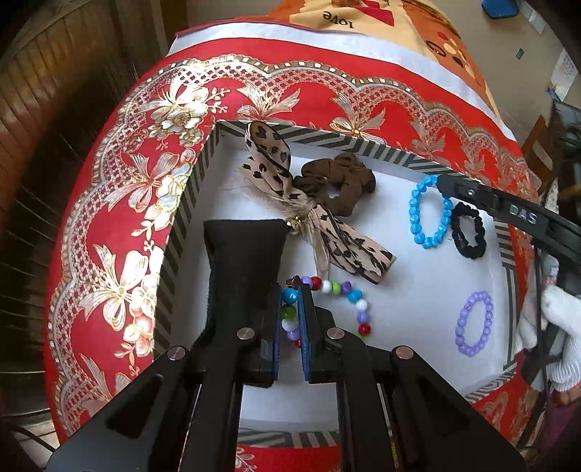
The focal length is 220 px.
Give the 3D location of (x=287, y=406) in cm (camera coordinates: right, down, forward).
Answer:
(-0.2, 12.0, 12.5)

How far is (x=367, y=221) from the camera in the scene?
0.607ft

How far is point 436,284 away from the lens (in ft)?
0.565

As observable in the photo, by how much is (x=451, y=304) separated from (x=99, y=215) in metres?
0.348

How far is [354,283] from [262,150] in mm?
118

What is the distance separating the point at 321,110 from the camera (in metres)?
0.224

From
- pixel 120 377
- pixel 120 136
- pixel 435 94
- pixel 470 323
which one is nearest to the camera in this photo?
pixel 120 377

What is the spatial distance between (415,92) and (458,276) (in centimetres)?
24.9

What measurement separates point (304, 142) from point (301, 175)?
3.0 cm

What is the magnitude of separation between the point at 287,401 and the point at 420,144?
313 mm

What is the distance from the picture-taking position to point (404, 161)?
18.8 cm

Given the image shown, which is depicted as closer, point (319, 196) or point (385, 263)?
point (385, 263)

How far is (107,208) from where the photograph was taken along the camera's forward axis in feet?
0.531

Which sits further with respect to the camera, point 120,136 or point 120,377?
point 120,136

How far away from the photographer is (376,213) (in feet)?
0.621

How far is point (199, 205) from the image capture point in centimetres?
15.5

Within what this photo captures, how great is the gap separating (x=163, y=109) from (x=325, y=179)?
21.3 cm

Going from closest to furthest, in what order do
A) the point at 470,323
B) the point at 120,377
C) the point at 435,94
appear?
the point at 120,377 → the point at 470,323 → the point at 435,94

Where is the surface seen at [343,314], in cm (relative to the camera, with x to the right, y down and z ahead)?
(3.9, 5.7, 15.5)

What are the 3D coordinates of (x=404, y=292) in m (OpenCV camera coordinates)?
(0.095, 0.047, 0.166)

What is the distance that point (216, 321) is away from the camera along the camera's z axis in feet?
0.375

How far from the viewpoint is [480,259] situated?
19.1cm
